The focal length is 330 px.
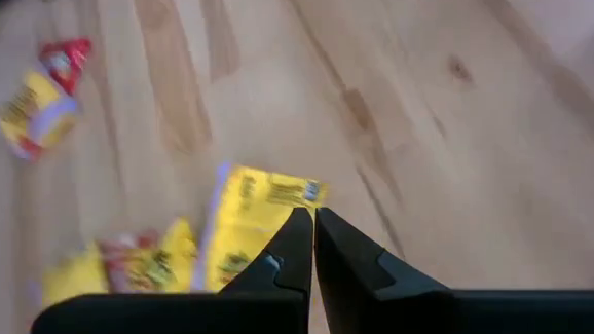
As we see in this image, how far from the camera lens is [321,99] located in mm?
237

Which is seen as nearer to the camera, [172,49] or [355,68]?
[355,68]

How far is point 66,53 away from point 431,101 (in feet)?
1.132

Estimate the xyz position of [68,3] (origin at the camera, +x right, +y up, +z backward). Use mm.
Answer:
(-262, 187, -373)

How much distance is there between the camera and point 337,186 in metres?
0.215

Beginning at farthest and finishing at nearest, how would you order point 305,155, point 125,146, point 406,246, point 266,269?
point 125,146 → point 305,155 → point 406,246 → point 266,269

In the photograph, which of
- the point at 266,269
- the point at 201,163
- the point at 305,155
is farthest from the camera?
the point at 201,163

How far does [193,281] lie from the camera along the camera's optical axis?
20.6 cm

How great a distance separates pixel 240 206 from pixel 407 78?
0.138 m

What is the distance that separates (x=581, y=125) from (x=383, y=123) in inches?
4.09

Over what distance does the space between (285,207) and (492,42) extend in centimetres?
16.7

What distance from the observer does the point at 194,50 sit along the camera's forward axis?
0.289m

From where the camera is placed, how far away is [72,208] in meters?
0.276

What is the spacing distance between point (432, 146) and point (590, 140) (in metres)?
0.078

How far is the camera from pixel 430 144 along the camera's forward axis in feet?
0.674

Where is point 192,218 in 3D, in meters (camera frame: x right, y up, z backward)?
(-0.075, -0.037, -0.239)

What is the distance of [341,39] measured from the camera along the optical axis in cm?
24.7

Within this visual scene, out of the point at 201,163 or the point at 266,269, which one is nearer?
the point at 266,269

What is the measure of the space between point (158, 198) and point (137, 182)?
0.091ft

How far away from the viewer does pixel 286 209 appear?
21.2cm

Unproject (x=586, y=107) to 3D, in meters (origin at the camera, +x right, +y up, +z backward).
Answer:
(0.158, 0.032, -0.187)

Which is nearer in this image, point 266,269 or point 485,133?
point 266,269

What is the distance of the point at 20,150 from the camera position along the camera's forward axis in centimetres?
30.6
